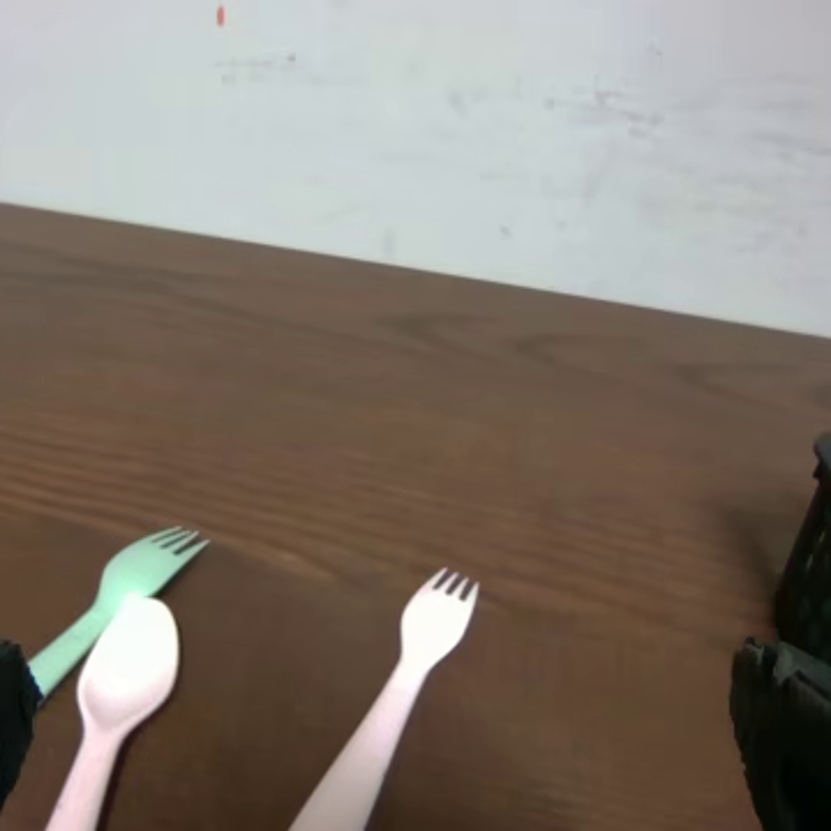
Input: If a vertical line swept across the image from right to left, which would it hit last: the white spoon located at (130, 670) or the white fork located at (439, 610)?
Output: the white spoon
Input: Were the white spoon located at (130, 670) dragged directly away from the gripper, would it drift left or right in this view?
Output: left
